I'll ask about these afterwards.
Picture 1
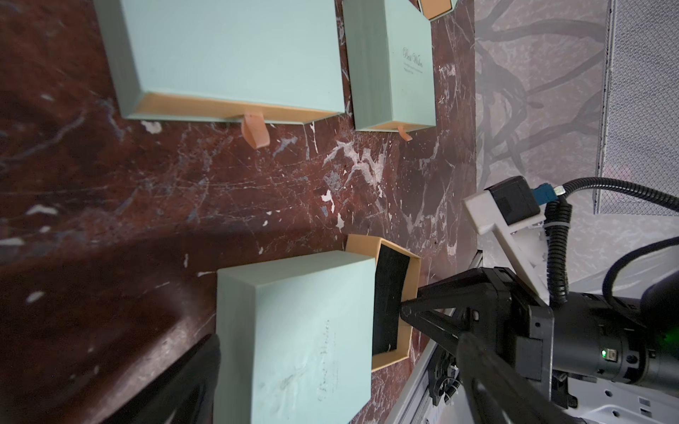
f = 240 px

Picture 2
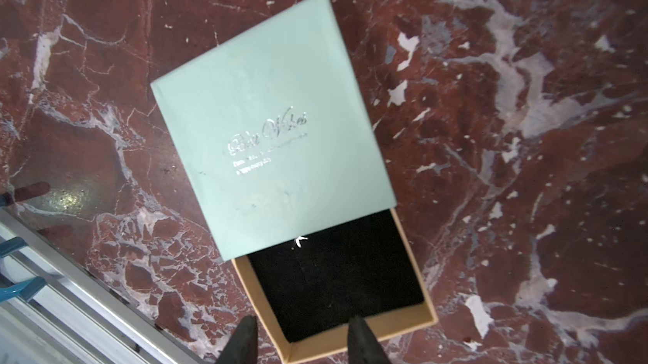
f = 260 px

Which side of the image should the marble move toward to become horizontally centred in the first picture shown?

right

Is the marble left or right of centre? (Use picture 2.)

right

